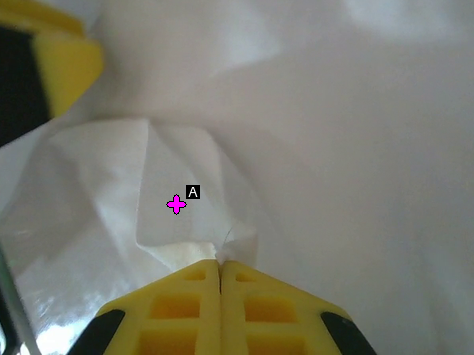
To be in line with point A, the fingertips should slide 2.5 centimeters to the left.
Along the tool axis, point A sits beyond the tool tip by 7.4 centimeters.
